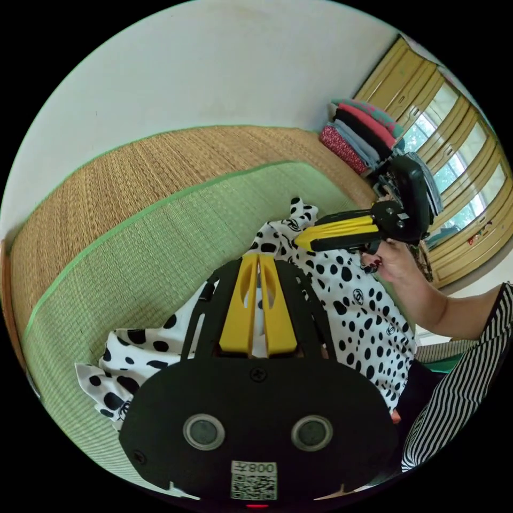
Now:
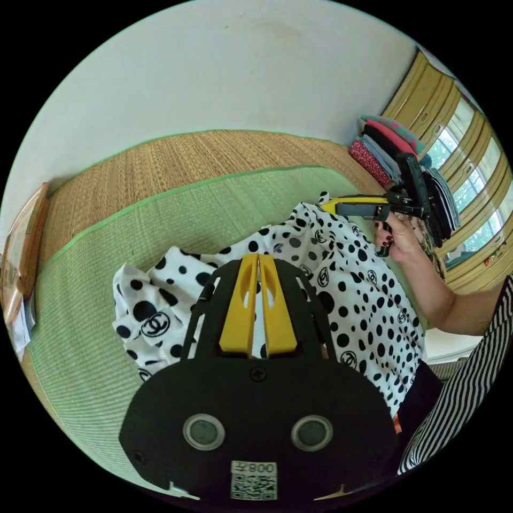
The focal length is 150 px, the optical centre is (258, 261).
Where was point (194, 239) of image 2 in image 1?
[135, 308]
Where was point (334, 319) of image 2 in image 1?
hidden
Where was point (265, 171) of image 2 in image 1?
[219, 181]
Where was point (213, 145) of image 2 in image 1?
[154, 154]
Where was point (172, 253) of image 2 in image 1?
[113, 342]
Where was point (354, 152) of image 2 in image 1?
[325, 138]
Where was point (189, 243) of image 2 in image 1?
[130, 314]
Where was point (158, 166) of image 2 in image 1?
[90, 200]
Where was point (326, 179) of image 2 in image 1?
[296, 178]
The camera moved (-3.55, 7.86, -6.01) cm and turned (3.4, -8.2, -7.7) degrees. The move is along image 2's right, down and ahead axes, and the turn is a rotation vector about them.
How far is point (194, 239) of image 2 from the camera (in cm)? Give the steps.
Match in image 1: (135, 308)
Lens distortion: too large to triangulate
Estimated depth ≈ 21.4 cm
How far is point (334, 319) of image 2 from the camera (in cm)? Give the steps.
Match in image 1: hidden, so can't triangulate
Estimated depth ≈ 21.3 cm
